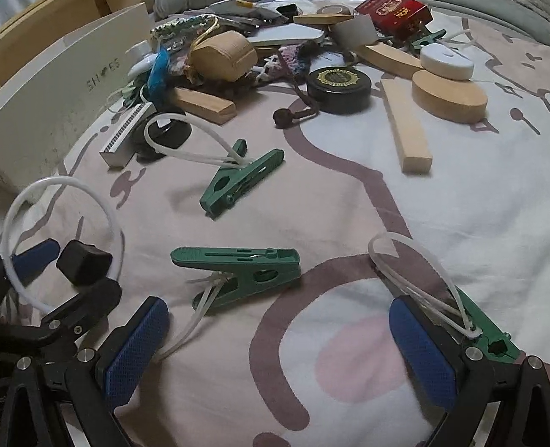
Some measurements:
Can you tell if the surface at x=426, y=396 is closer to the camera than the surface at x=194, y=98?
Yes
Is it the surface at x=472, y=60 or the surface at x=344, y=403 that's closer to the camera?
The surface at x=344, y=403
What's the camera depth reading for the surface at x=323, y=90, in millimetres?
160 millimeters
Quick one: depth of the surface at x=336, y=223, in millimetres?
118 millimeters
